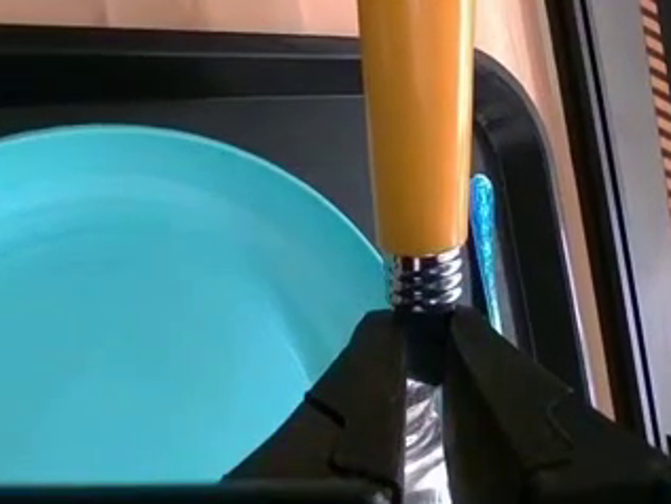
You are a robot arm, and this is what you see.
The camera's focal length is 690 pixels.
- What's the distance from my viewpoint to the spot at pixel (388, 356) in centimetres?
= 8.6
- So how far away from us is the spot at pixel (310, 219) in this picture in centimetres?
= 27.2
- Which lies at the greater depth: the spot at pixel (653, 185) or the spot at pixel (17, 212)?
= spot at pixel (653, 185)
